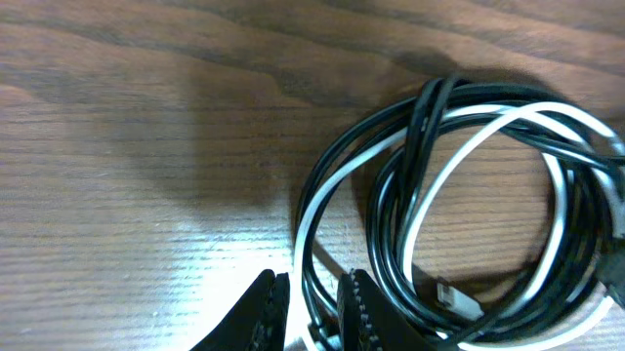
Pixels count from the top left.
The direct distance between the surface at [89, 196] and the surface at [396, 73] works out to 12.2 centimeters.
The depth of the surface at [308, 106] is 11.9 centimeters.
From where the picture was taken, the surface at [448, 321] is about 13.0 centimeters away.
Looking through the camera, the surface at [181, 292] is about 12.4 centimeters away.
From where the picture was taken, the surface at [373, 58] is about 11.9 centimeters away.
